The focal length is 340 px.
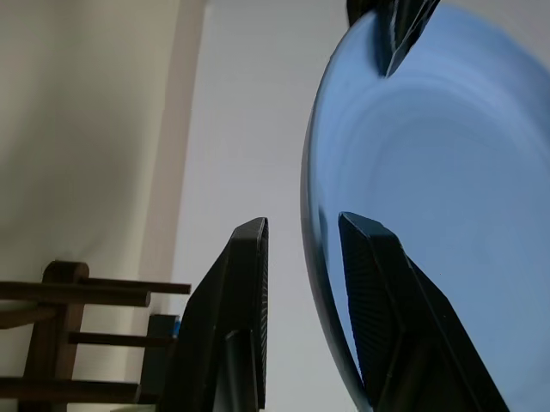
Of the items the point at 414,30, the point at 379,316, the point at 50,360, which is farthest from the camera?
the point at 50,360

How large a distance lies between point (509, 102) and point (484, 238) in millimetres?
82

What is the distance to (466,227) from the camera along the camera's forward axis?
0.143 m

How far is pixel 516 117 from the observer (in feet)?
0.584

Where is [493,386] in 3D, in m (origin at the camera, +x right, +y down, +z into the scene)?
(0.038, 0.031, 0.055)

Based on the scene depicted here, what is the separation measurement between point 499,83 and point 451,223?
88 millimetres

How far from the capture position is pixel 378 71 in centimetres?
13.7

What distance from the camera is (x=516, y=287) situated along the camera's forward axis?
0.459ft

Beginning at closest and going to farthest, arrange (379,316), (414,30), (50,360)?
(379,316) < (414,30) < (50,360)

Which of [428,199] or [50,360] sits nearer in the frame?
[428,199]

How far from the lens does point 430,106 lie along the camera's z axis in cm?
15.4

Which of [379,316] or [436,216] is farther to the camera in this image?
[436,216]

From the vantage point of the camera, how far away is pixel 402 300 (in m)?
0.064

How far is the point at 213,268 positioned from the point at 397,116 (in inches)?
4.36

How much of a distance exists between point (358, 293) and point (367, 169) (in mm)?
63

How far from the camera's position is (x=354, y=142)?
0.413 ft

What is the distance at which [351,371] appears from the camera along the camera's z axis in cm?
7.7

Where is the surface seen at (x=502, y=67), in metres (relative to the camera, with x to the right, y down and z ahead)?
(0.118, -0.070, 0.168)

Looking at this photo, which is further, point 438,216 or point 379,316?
point 438,216

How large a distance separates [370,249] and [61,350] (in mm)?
208

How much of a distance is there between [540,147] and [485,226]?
0.070 meters

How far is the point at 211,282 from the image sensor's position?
0.069 metres

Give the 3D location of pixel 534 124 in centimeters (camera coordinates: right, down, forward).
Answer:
(14.4, -4.4, 17.9)
